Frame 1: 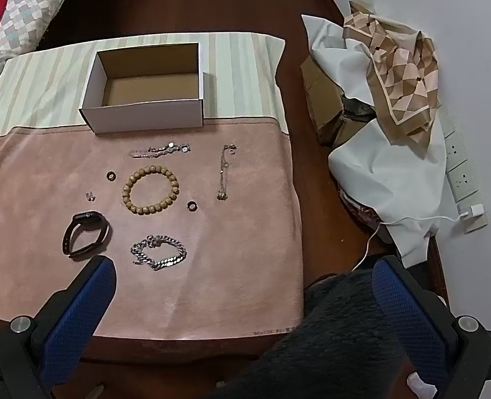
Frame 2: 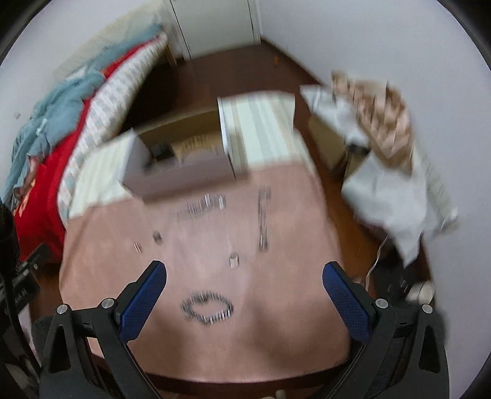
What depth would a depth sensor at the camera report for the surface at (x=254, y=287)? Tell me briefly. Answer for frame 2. Looks like 23.2 centimeters.
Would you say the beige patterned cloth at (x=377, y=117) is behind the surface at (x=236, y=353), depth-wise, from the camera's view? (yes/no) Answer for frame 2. yes
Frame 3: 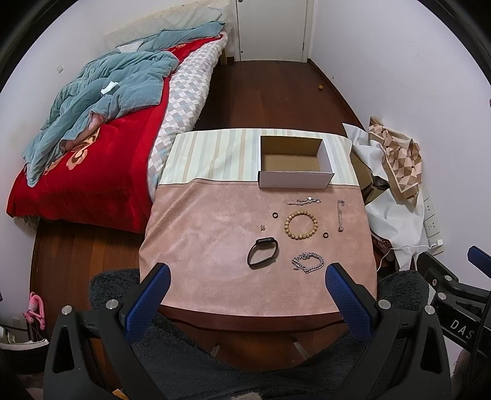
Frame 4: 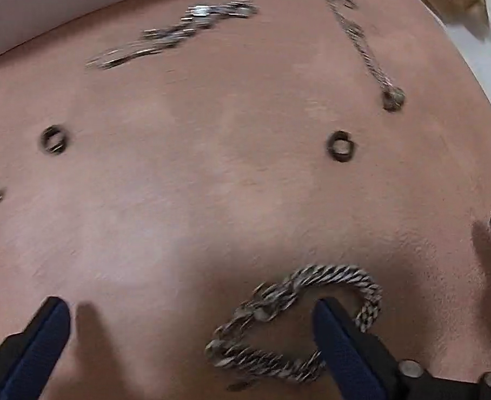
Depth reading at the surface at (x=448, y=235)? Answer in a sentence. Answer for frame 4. The depth is 14.3 centimeters.
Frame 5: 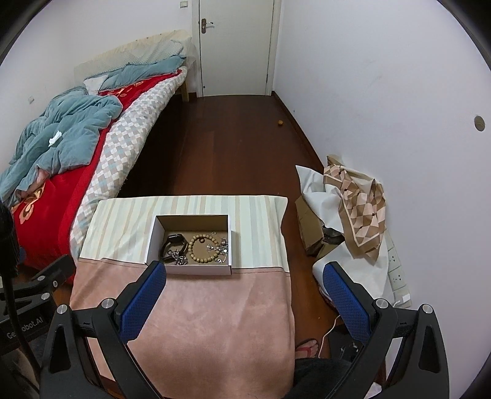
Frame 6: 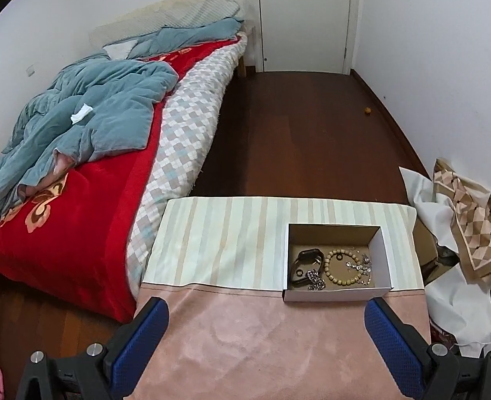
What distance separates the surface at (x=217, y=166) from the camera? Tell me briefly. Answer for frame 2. Approximately 26.7 centimeters.
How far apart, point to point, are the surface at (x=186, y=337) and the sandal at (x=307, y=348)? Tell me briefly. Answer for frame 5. Just about 58.5 centimeters.
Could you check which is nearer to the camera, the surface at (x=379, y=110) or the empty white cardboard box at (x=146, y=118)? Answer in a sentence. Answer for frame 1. It's the empty white cardboard box at (x=146, y=118).
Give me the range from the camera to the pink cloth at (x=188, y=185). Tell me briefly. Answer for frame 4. Depth: 13.5 centimeters.
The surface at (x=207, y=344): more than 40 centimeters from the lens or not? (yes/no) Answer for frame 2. no
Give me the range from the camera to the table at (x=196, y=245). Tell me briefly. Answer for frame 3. Roughly 41.1 centimeters from the viewpoint.
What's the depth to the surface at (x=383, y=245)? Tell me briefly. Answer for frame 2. Roughly 58.9 centimeters from the viewpoint.
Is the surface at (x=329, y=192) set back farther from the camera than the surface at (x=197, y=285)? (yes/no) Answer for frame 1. yes
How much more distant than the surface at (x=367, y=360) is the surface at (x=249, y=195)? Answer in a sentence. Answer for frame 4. Depth difference is 5.7 centimeters.
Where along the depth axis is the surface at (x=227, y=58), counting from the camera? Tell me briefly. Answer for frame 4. Around 15.2 centimeters.
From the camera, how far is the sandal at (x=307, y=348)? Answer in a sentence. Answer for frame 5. The camera is 60.8 centimeters from the sandal at (x=307, y=348).
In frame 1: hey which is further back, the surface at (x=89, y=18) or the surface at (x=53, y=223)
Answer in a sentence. My answer is the surface at (x=89, y=18).
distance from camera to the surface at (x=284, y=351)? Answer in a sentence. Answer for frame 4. The surface at (x=284, y=351) sits about 12.1 centimeters away.
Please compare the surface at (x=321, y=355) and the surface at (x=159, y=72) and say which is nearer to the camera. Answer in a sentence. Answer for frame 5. The surface at (x=321, y=355) is closer.
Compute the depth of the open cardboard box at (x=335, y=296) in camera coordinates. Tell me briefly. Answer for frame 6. Approximately 33.9 centimeters.
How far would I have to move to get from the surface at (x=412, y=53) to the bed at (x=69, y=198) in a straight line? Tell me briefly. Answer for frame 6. Best guess: 171.9 centimeters.
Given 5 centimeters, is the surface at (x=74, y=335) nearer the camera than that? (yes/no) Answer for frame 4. no
